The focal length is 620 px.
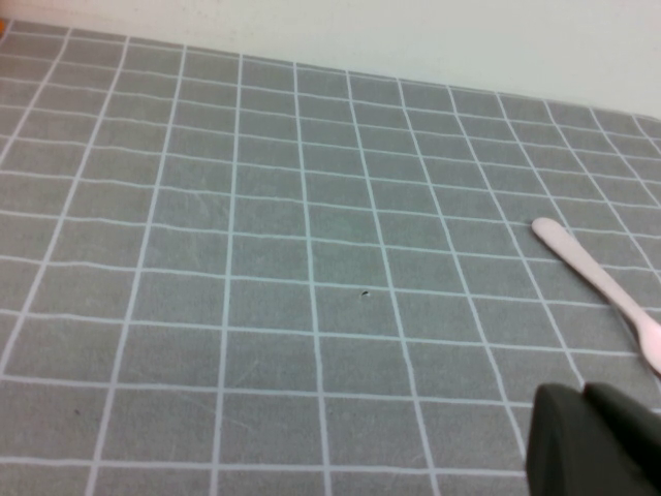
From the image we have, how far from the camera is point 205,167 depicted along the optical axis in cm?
42.1

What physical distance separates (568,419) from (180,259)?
0.285 meters

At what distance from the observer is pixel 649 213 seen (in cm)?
48.9

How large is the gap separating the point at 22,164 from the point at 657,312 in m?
0.409

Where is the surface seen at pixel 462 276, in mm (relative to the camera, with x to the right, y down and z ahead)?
(83, 9, 393)

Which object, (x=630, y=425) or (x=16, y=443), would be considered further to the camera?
(x=16, y=443)

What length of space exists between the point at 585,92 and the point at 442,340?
0.367 metres

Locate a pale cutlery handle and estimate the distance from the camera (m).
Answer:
(594, 273), 0.412 m

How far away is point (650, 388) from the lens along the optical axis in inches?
13.97

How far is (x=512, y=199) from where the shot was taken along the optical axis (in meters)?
0.467

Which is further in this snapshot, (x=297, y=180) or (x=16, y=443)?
(x=297, y=180)

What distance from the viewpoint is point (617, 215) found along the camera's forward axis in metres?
0.478

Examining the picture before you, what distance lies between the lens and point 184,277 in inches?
13.63

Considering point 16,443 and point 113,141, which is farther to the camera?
point 113,141

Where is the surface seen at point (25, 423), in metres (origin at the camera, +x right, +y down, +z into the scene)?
(-0.129, 0.069, 0.269)

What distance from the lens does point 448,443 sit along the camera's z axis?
0.992ft

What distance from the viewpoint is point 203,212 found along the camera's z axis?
0.388 metres

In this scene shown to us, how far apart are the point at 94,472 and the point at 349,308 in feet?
0.509
